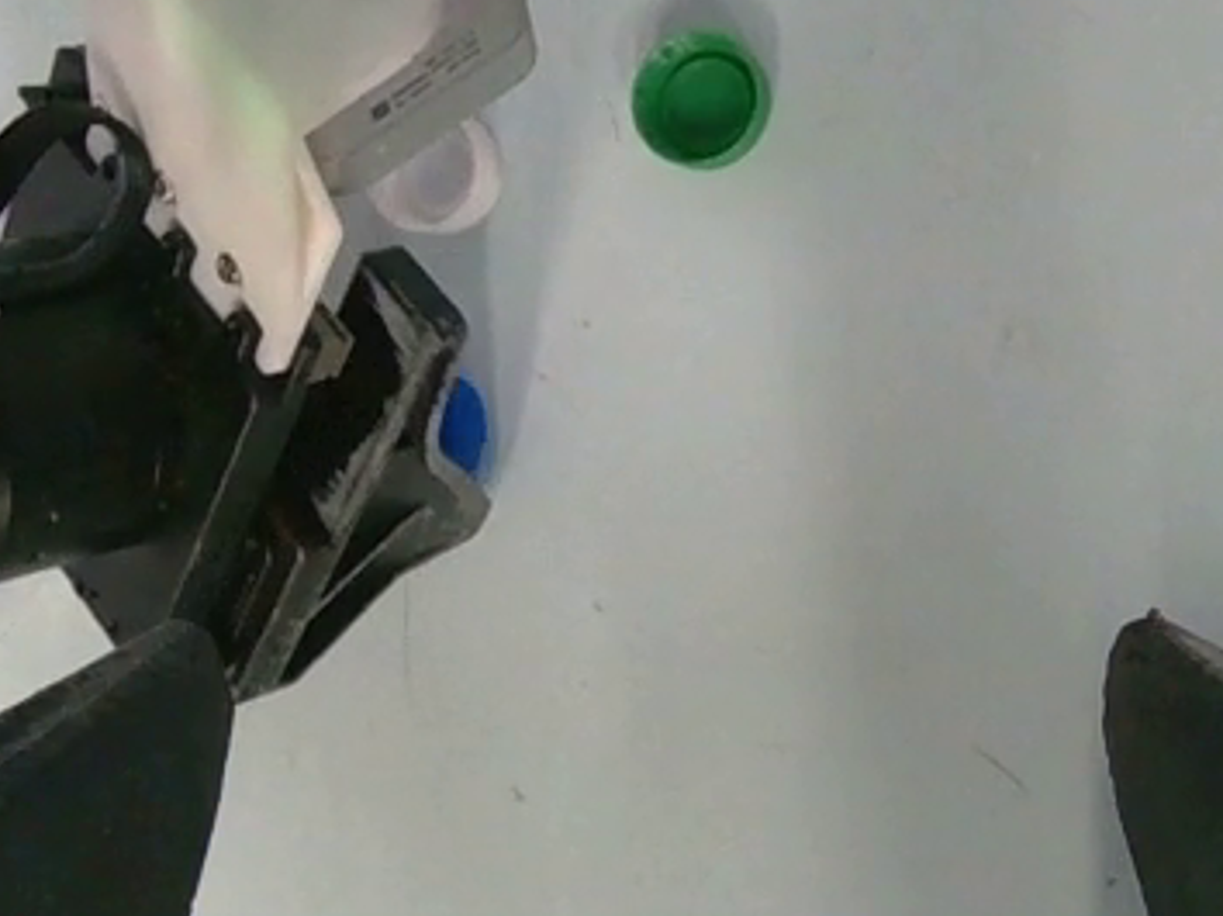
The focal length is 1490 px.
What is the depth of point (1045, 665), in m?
0.322
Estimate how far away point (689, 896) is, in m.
0.353
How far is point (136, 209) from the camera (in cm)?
23.6
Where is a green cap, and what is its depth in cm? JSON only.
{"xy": [699, 98], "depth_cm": 33.9}
